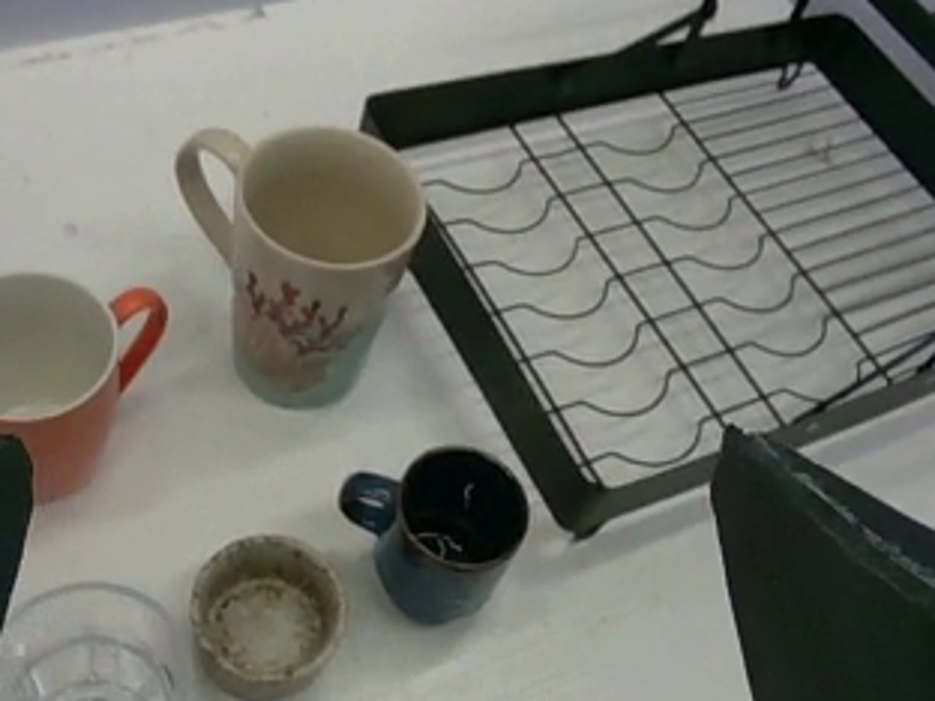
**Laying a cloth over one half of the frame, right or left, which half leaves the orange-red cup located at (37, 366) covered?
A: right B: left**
B: left

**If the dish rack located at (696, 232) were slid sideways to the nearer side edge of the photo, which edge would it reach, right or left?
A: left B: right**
B: right

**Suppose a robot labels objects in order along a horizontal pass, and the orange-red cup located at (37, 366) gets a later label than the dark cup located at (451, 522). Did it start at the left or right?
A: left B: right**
B: right

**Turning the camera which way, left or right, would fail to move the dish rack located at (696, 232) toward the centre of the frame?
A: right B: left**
B: left

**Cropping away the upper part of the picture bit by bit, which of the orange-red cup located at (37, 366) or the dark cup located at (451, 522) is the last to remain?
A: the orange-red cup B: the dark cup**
B: the dark cup

